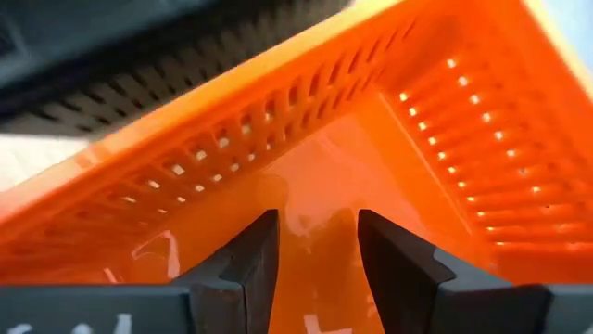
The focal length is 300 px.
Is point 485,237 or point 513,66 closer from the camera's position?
point 513,66

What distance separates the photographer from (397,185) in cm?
13.8

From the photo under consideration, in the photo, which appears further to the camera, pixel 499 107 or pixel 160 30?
pixel 499 107

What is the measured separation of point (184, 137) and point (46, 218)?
1.28 inches

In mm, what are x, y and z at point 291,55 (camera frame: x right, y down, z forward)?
(-1, -24, 63)

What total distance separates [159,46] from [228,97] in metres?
0.038

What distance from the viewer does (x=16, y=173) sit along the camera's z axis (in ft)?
0.404

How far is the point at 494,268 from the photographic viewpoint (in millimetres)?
135

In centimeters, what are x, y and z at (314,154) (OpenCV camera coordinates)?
(0.9, -0.6, 13.4)

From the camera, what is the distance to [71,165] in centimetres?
5.6

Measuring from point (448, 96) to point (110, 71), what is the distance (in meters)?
0.114

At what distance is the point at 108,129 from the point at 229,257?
90 mm

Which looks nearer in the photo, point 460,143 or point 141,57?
point 141,57

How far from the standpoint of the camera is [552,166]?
0.095 m

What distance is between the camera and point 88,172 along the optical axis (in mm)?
56

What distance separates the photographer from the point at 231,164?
106 mm

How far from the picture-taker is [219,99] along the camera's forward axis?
0.060m

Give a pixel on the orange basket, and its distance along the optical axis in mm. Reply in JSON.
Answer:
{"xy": [371, 122], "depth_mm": 139}
